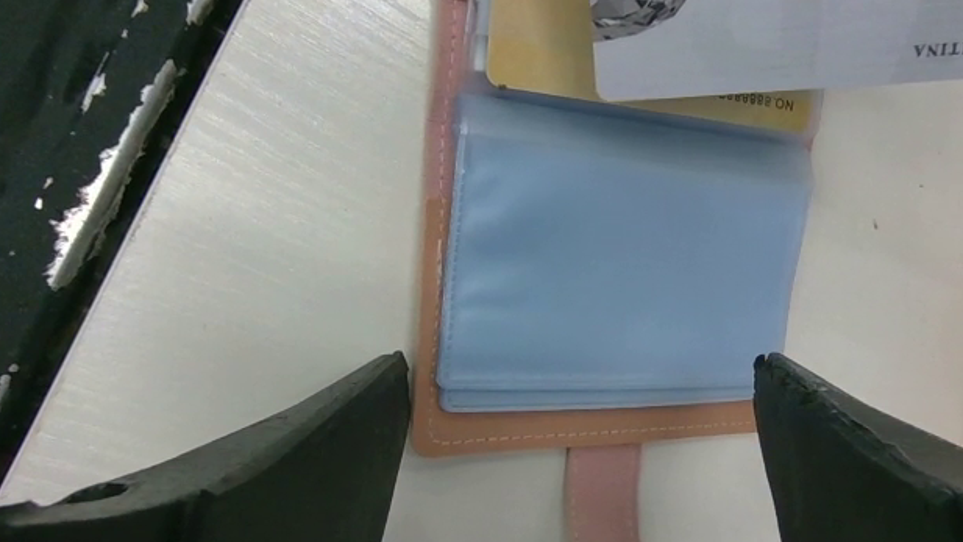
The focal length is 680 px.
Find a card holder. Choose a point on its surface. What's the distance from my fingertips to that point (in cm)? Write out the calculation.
Where the fingertips would meet: at (577, 366), depth ≈ 15.0 cm
Card holder: at (628, 217), depth ≈ 16.1 cm
Ahead = object depth - fingertip depth = 16.1 - 15.0 = 1.1 cm
Right of the fingertips ≈ 1.2 cm
Down from the fingertips ≈ -3.4 cm
Distance = sqrt(ahead^2 + right^2 + down^2) = sqrt(1.1^2 + 1.2^2 + (-3.4)^2) = 3.8 cm
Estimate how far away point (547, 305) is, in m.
0.157
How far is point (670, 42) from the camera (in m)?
0.131
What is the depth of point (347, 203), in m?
0.144
